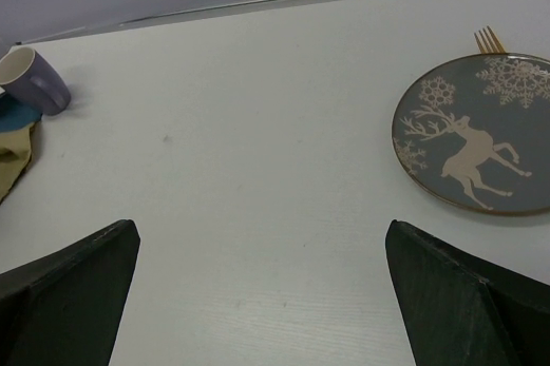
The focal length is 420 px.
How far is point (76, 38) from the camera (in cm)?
83.7
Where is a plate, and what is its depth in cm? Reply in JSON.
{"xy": [496, 132], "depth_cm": 45.6}
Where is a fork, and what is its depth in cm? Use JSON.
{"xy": [489, 44], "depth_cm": 51.8}
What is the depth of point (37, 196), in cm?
64.0
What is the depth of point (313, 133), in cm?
53.7
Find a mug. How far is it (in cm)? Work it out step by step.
Position in the image: (22, 72)
Edge pixels: (18, 98), (51, 65)
Apparent span = √((51 − 18)² + (98 − 65)²) = 47 px
Real span ≈ 7.4 cm
Distance = focal length × real span / apparent span = 420 × 7.4 / 47 = 66.1 cm
